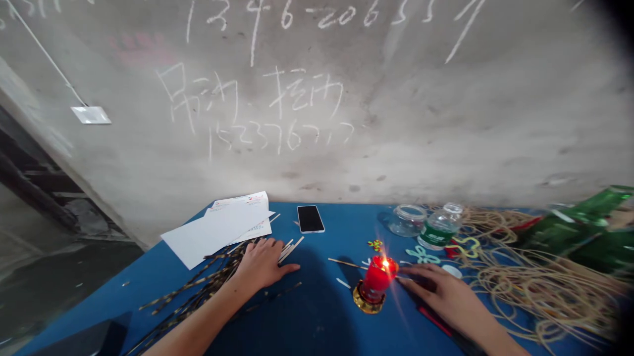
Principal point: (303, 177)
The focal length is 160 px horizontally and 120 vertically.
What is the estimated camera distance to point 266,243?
1.253 feet

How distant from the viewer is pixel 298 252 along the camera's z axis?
414 mm

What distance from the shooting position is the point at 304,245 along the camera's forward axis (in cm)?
44.1

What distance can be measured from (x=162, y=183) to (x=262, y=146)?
579mm

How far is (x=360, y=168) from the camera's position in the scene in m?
0.60

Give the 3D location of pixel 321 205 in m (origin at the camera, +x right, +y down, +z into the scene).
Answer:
(0.074, 0.153, 0.640)

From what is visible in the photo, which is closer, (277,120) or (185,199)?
(277,120)

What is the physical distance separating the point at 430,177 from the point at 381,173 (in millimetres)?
191

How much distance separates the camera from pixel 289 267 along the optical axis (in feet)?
1.18

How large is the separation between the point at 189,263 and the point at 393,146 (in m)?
0.75

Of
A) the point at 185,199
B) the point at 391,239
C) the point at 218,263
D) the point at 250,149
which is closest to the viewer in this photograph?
the point at 218,263

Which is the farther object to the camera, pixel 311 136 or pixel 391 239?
pixel 311 136

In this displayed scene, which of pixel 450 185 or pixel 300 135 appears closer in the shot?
pixel 300 135

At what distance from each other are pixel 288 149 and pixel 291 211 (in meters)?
0.32

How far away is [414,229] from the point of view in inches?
18.46

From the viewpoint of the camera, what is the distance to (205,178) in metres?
0.71

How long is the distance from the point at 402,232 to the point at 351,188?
0.26m

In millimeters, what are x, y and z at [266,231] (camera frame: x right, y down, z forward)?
(-114, 215, 467)

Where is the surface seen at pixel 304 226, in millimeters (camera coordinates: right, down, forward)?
(2, 215, 515)

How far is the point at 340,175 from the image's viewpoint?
624mm

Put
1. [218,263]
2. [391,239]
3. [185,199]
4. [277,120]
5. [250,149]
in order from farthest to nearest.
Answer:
[185,199]
[250,149]
[277,120]
[391,239]
[218,263]

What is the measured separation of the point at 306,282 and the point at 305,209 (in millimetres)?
306

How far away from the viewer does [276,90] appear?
474 mm
